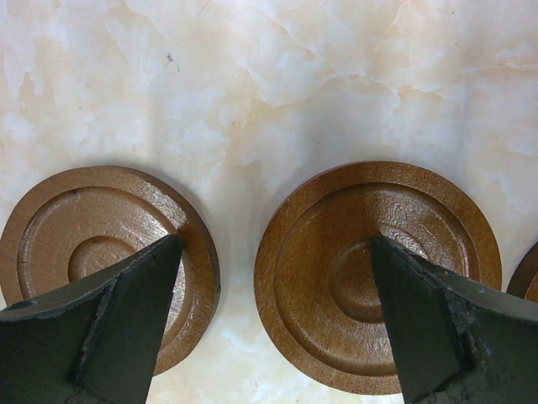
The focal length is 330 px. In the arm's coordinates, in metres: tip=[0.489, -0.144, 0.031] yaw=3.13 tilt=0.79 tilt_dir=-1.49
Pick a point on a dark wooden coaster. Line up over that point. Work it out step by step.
Dark wooden coaster: at (524, 282)
Going straight down, the gripper lands at: (275, 244)
Gap right in the image ≈ 0.111 m
Gap up in the image ≈ -0.017 m
Image right, in the arm's axes = (cos(yaw), sin(yaw)) = (cos(3.13), sin(3.13)) = (-1.000, 0.012)
Image up, in the arm's axes = (-sin(yaw), cos(yaw)) = (-0.012, -1.000)
Move = gap right × image right + gap up × image up = 0.111 × (-1.000, 0.012) + (-0.017) × (-0.012, -1.000) = (-0.111, 0.018) m
Target = tip + move = (0.489, -0.144) + (-0.111, 0.018) = (0.378, -0.126) m
Length of the move = √((-0.111)² + 0.018²) = 0.112 m
Lined up before moving (within 0.02 m)? 0.112 ≥ 0.02, so no
